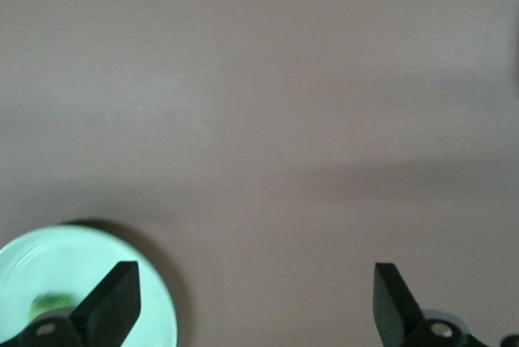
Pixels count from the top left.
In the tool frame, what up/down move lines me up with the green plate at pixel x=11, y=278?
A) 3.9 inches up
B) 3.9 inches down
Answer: B) 3.9 inches down
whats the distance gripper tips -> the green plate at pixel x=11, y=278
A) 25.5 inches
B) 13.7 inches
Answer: B) 13.7 inches
